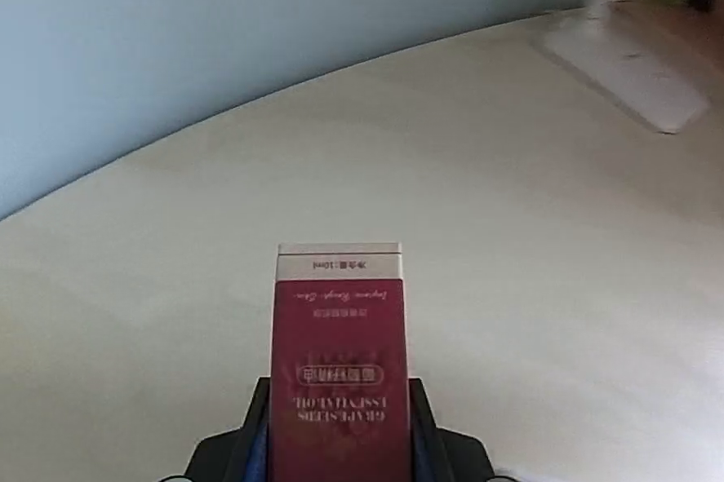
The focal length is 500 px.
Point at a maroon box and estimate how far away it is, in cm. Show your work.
Position in the image: (339, 395)
Opposite edges: (270, 395), (408, 395)
Span in pixels = 408 - 270 = 138 px
Actual span ~ 2.7 cm
Distance = focal length * actual span / span in pixels = 500 * 2.7 / 138 = 9.8 cm
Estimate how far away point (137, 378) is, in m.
0.197
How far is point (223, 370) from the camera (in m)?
0.202
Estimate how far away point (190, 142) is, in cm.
28.2
